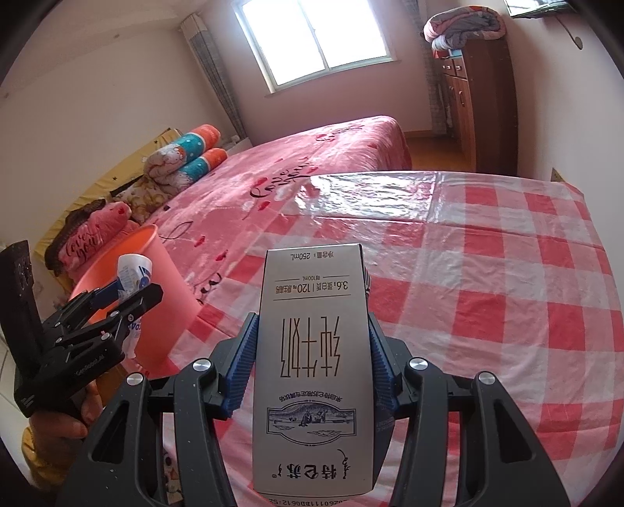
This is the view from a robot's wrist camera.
[INFO] depth to the surface at (x=370, y=218): 0.4 m
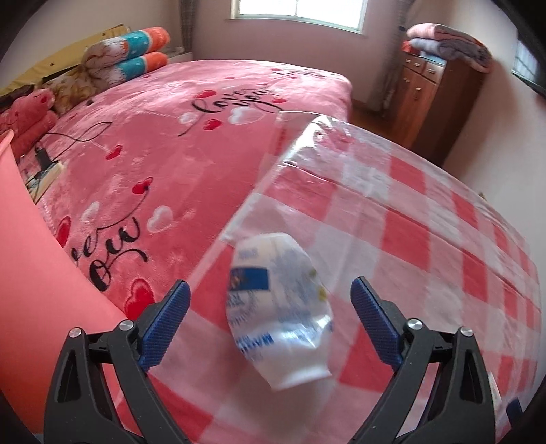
[INFO] depth to the surface at (x=231, y=196): 0.3 m
